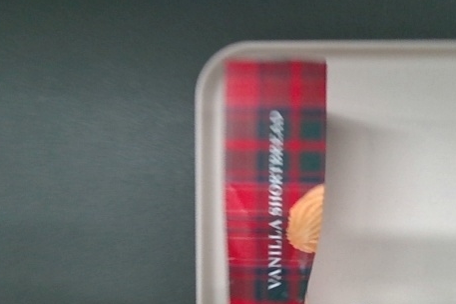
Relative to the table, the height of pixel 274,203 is 4.1 in.
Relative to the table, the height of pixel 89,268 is 0.0 in.
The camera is 9.9 in above the table.
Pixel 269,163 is 4.2 in above the table.
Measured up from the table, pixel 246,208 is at 4.1 in.
